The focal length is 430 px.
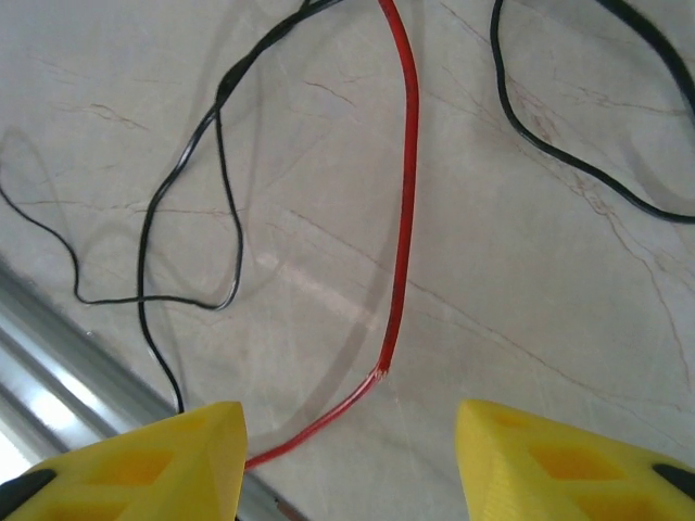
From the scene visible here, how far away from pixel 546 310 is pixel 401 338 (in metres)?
0.040

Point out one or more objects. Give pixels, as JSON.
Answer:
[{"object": "red strand", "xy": [404, 195]}]

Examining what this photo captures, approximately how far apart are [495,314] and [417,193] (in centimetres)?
3.9

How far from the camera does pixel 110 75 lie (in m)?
0.162

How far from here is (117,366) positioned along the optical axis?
0.590 feet

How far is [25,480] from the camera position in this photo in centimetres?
6.2

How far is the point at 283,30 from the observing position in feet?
0.419

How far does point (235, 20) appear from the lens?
136 mm

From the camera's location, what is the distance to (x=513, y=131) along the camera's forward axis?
0.106 metres

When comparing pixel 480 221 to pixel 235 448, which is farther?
pixel 480 221

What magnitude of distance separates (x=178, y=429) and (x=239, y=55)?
0.375 feet

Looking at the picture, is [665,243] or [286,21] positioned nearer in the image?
[665,243]

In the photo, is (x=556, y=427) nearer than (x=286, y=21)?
Yes

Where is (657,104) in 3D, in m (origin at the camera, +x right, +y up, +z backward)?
(0.070, 0.035, -0.094)

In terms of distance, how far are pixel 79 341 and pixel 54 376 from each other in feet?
0.091

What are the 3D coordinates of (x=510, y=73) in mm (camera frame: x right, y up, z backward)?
(42, 47, -105)

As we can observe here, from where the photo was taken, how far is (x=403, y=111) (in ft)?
0.385

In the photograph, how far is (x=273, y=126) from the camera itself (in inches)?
5.31
